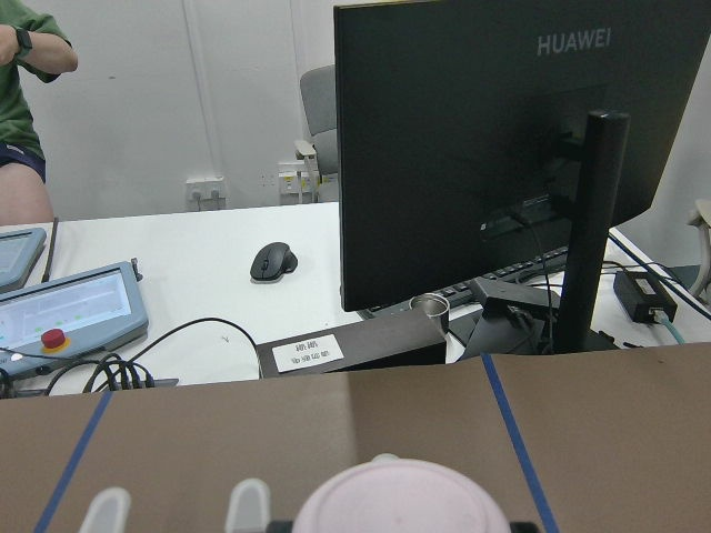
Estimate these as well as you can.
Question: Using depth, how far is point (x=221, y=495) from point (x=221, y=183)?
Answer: Approx. 210.8 cm.

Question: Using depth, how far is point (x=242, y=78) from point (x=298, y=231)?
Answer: Approx. 138.6 cm.

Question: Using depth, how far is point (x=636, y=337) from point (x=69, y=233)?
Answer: Approx. 110.2 cm.

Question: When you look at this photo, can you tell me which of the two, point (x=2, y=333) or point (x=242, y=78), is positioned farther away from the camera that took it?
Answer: Point (x=242, y=78).

